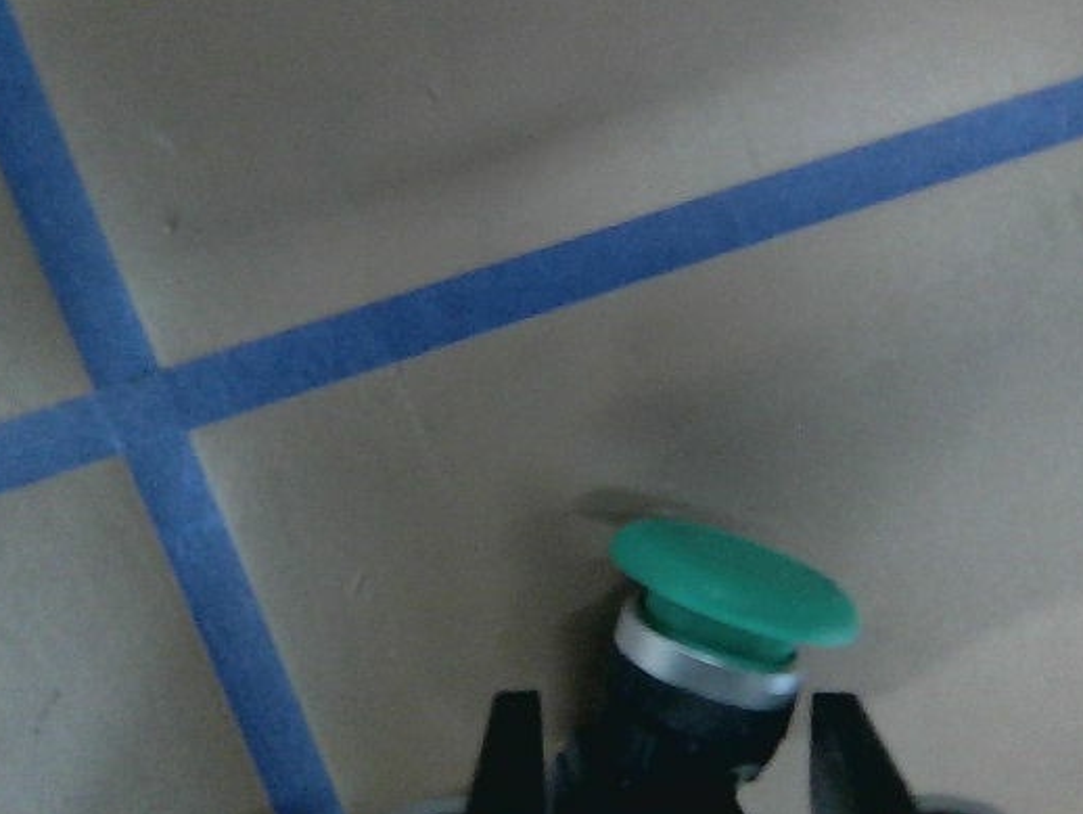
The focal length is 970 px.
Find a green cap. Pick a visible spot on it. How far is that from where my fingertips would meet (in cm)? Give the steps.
Where the fingertips would meet: pixel (688, 740), depth ≈ 16.0 cm
Green cap: pixel (736, 599), depth ≈ 13.3 cm
Forward = object depth - fingertip depth = 13.3 - 16.0 = -2.7 cm
Right of the fingertips ≈ 0.5 cm
Down from the fingertips ≈ -2.9 cm
Straight-line distance = √(forward² + right² + down²) = √((-2.7)² + 0.5² + (-2.9)²) = 4.0 cm
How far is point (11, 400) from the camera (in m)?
0.143
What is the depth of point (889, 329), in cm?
16.7
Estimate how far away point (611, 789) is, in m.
0.140
